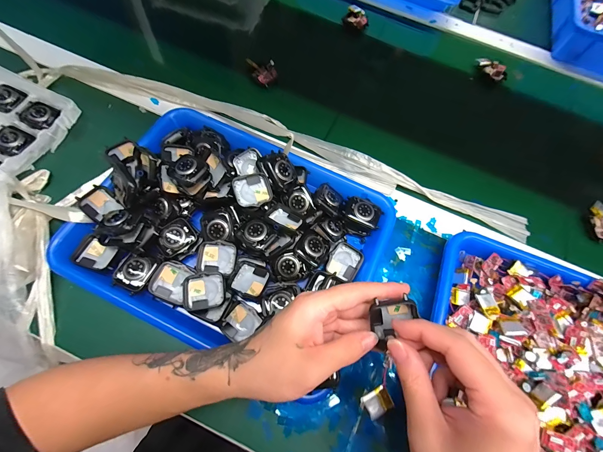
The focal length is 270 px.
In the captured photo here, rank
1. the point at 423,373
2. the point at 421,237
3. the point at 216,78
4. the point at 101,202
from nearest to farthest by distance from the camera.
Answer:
1. the point at 423,373
2. the point at 101,202
3. the point at 421,237
4. the point at 216,78

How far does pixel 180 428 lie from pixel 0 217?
35.1 centimetres

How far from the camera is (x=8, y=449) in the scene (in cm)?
20.4

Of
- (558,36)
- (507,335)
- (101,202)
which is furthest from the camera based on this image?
(558,36)

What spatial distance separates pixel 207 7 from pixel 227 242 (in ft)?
2.74

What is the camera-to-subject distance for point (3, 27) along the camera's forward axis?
0.44 meters

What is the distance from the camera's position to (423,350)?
20.8cm

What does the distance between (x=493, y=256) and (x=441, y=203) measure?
92mm

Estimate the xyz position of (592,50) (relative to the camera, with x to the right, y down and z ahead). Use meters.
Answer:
(0.511, -0.307, 0.476)

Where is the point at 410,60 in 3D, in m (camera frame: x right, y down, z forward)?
(0.366, -0.556, 0.911)

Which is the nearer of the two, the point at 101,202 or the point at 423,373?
the point at 423,373

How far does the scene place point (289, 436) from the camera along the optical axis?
269mm

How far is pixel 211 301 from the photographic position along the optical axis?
0.29 m

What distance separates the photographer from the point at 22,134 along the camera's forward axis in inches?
13.82

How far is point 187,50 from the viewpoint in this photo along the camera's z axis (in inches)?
35.64

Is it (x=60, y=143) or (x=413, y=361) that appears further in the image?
(x=60, y=143)

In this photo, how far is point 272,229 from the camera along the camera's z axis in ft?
0.99

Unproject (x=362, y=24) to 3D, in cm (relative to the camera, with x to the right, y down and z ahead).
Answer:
(11.2, -37.2, 50.0)

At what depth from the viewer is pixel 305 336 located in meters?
0.20

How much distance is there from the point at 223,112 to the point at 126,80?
0.516ft

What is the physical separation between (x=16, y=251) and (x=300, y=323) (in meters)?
0.31

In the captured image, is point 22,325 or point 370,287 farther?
point 22,325

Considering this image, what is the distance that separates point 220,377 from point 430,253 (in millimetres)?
281
